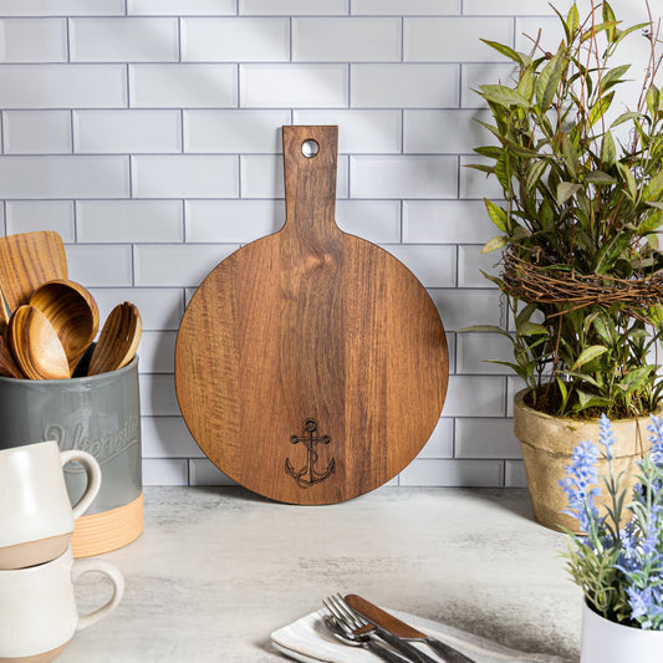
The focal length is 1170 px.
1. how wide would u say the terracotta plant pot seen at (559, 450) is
approximately 0.17 m
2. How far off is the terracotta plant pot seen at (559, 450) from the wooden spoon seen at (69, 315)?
approximately 0.56 m
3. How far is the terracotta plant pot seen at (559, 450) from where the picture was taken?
approximately 1.29 m
